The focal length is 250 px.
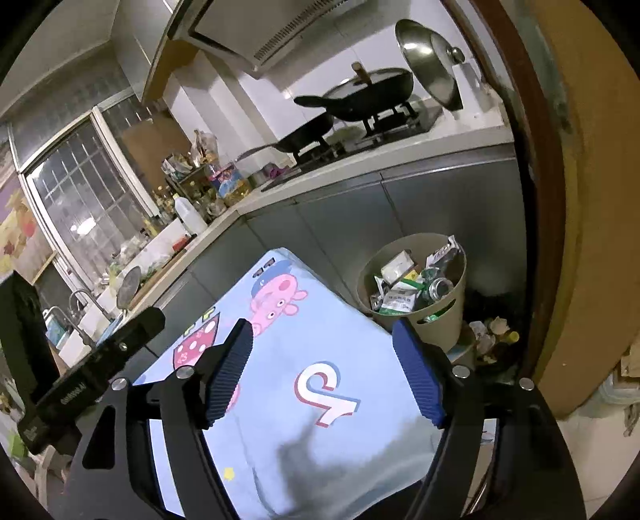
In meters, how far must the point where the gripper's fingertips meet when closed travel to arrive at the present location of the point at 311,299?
0.34

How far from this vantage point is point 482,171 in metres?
0.44

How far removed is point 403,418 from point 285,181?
0.89 metres

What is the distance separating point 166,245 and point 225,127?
2.668 ft

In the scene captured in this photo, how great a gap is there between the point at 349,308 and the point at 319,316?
6.0cm

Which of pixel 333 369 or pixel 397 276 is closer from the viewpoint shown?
pixel 333 369

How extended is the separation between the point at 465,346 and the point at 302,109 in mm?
1284

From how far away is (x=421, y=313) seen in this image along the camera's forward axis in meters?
0.35

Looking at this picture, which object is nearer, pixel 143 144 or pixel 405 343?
pixel 405 343

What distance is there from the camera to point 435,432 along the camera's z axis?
0.20 meters

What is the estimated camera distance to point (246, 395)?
361mm

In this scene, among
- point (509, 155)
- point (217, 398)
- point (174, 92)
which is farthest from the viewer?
point (174, 92)

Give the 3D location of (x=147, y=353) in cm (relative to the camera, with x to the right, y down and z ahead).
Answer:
(-74.0, 38.4, 79.2)

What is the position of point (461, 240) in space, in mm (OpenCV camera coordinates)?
(383, -60, 602)

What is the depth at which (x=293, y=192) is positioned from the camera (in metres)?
0.84

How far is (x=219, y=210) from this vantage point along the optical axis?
130.1cm

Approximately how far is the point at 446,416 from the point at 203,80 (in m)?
1.80

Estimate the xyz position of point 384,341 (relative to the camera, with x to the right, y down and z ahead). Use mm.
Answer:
(85, 110, 320)

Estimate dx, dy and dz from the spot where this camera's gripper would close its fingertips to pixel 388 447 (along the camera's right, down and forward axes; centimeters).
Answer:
(7.3, 17.2, 8.2)

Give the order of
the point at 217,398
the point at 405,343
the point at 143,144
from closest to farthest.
1. the point at 217,398
2. the point at 405,343
3. the point at 143,144

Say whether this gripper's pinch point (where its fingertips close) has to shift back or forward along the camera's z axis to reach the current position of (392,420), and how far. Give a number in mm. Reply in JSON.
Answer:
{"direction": "forward", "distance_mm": 106}

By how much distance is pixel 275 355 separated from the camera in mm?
405

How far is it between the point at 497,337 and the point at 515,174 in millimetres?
501

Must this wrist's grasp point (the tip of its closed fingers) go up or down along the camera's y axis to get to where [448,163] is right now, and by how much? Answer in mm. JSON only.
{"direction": "up", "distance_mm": 263}

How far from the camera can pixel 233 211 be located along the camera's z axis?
1.11 metres

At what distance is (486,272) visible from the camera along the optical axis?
61.5 cm

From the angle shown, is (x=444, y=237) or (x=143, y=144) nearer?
(x=444, y=237)
